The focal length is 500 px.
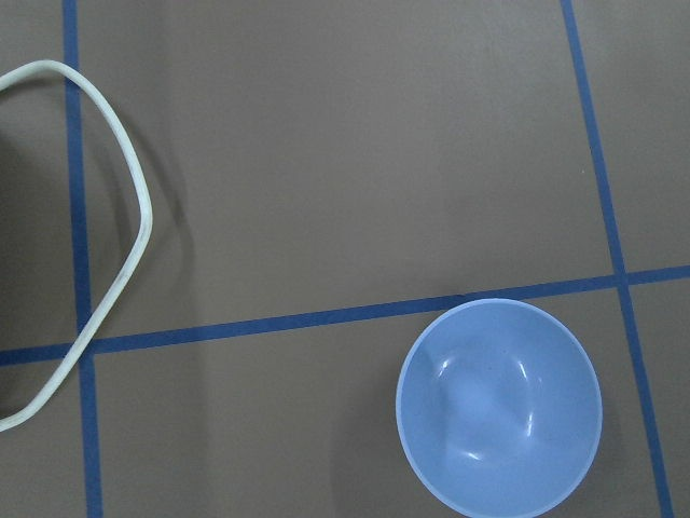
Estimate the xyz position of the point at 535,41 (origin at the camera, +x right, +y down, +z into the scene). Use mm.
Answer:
(160, -184, 420)

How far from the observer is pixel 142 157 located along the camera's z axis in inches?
14.32

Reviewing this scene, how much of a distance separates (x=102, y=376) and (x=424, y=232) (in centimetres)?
25.1

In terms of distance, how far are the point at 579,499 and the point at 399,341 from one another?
18.1 centimetres

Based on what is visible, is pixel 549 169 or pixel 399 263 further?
pixel 549 169

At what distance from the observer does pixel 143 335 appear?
0.348 meters

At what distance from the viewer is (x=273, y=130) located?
0.379 m

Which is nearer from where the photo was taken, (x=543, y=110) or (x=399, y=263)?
(x=399, y=263)

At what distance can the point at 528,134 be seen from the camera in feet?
1.336

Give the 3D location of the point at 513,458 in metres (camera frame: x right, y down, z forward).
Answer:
(0.120, 0.140, 0.357)

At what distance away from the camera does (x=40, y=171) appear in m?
0.353

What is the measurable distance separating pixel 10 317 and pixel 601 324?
1.419ft

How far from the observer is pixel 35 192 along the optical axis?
350mm

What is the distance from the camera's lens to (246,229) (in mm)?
367

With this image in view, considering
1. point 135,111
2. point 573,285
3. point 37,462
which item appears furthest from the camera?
point 573,285

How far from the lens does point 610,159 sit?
1.359 feet

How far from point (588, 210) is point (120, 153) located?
364mm

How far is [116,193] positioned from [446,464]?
30.2 centimetres

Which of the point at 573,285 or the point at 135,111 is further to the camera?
the point at 573,285

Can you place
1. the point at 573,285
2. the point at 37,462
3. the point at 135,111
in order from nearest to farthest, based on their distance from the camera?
the point at 37,462 < the point at 135,111 < the point at 573,285

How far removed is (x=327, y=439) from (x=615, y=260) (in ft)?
0.877

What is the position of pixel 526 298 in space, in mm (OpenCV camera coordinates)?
(141, 29, 390)

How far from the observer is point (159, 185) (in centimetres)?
36.3
